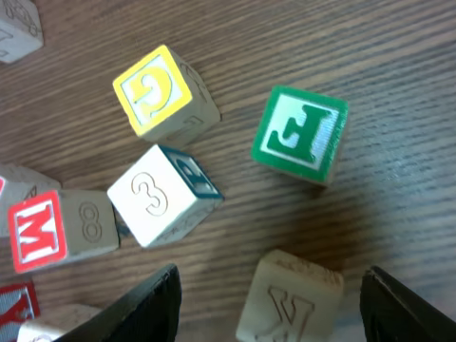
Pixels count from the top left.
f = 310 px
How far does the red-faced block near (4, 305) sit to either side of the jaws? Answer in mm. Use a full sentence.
For the fingers to line up with the red-faced block near (4, 305), the hand should shift 131 mm left.
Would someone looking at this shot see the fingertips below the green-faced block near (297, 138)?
Yep.
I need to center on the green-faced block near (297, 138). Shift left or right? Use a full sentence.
To reach the green-faced block near (297, 138), the hand has to go right.
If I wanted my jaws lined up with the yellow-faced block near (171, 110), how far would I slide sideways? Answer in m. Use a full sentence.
Compared with the fingertips, the yellow-faced block near (171, 110) sits off to the side by 0.040 m left.
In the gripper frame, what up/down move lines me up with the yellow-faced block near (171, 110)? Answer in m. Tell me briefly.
It's 0.041 m up in the gripper's frame.
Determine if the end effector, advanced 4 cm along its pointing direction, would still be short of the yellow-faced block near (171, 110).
Yep.
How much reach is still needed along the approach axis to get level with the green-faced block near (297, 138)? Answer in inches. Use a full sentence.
Measured along the approach axis, the fingertips are short of the green-faced block near (297, 138) by 1.3 in.
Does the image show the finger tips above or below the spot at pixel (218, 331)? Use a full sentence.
The finger tips appear above the spot at pixel (218, 331) in the image.
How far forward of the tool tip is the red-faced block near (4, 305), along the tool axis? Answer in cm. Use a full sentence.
Along where the gripper points, the separation between its tips and the red-faced block near (4, 305) is 3.7 cm.
